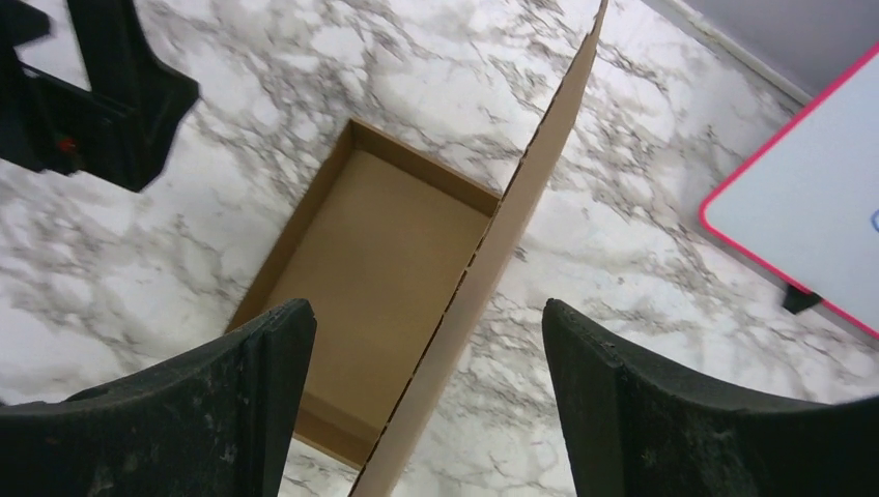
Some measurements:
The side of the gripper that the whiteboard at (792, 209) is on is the right.
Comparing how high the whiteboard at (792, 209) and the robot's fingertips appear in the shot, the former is higher.
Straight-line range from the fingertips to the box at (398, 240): 301 mm.
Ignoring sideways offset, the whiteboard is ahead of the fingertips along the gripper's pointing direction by 221 mm.
